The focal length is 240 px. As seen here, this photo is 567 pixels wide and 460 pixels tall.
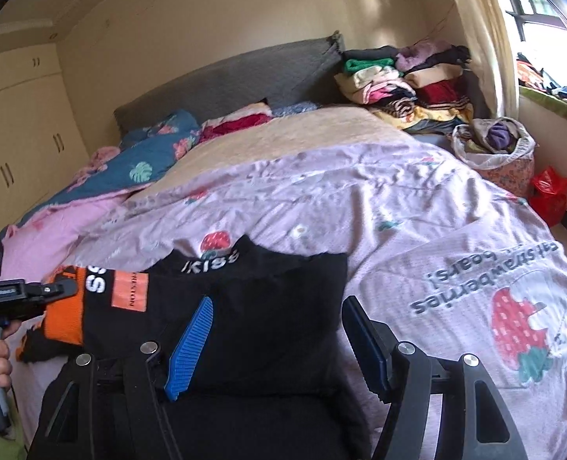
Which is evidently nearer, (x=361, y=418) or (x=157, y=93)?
(x=361, y=418)

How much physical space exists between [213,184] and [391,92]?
1267 millimetres

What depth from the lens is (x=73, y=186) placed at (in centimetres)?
74.7

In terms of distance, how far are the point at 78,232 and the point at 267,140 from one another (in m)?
0.90

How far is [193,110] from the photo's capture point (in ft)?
5.77

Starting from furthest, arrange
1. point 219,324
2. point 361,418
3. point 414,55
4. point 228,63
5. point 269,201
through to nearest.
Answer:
point 228,63 > point 414,55 > point 269,201 > point 219,324 > point 361,418

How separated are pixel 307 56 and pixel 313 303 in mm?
1980

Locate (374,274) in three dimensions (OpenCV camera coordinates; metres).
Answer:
(0.107, 0.051, 0.264)

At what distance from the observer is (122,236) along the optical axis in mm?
528

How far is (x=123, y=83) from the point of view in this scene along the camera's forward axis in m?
1.70

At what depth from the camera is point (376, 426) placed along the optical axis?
12.4 cm

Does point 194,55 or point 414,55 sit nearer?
point 414,55

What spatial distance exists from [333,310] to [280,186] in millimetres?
365

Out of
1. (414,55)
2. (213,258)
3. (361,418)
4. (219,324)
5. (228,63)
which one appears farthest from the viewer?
(228,63)

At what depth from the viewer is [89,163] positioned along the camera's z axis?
3.616ft

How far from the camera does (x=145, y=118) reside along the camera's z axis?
1.77 metres

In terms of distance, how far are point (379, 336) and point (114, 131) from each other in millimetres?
2852

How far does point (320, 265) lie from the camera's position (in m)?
0.27

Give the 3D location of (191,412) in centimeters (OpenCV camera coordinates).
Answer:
(-8.4, 16.8, 16.2)

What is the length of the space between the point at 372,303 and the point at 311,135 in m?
0.84

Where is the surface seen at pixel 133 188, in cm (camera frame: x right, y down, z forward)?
(-65.9, -19.2, 90.4)

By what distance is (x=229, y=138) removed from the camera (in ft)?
4.38

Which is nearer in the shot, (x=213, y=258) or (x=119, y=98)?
(x=213, y=258)
